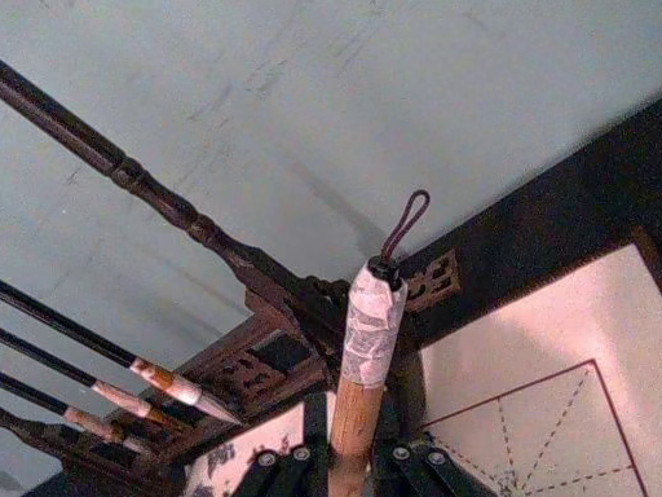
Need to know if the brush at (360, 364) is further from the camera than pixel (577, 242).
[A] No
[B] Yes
A
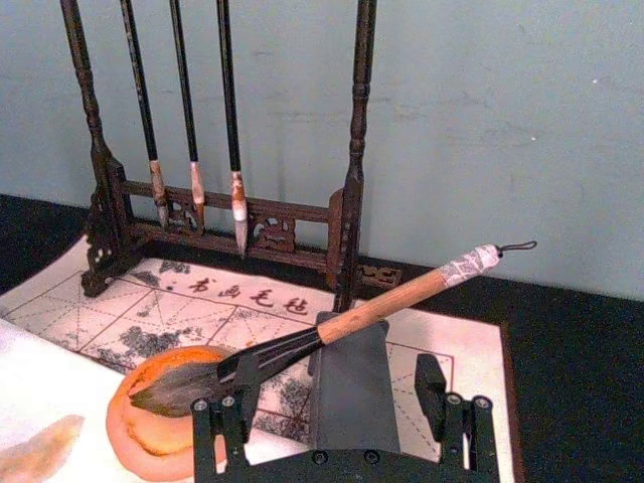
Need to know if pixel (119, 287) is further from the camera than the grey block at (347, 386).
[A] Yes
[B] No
A
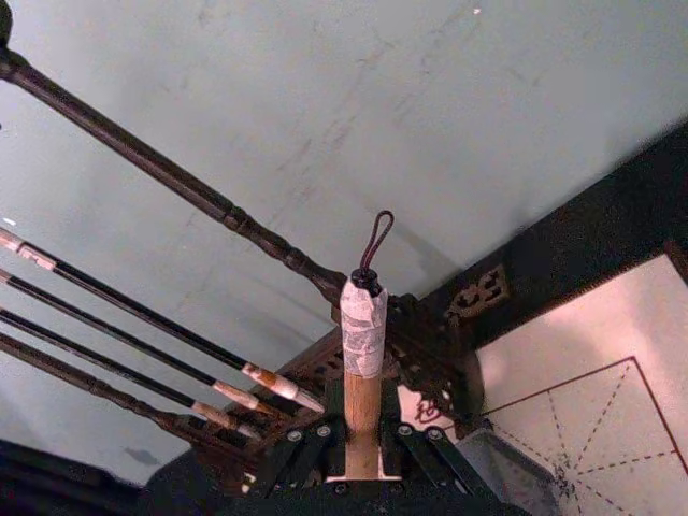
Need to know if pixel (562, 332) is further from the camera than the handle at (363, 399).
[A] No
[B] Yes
B
